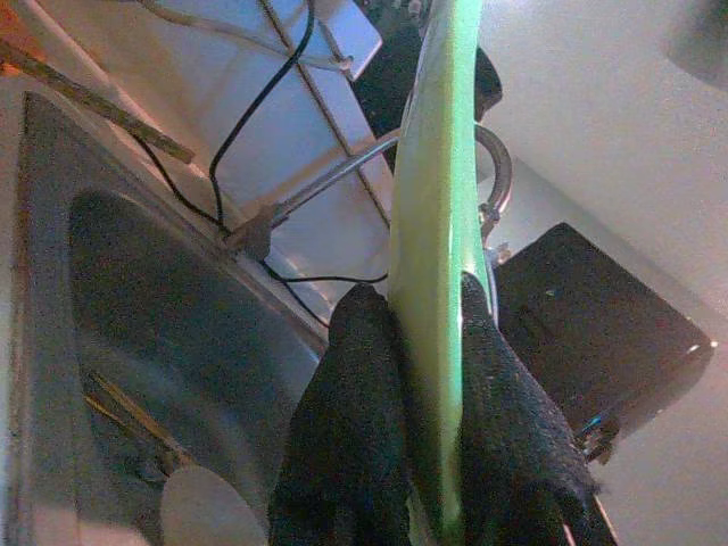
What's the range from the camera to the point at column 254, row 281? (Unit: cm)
61.4 cm.
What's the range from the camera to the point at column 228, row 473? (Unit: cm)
62.0 cm.
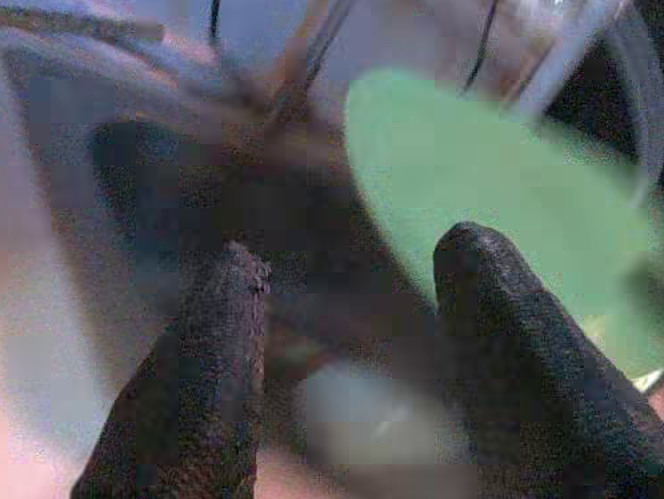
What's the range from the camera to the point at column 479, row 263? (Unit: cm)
8.6 cm.
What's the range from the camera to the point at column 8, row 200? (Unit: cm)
24.8 cm.
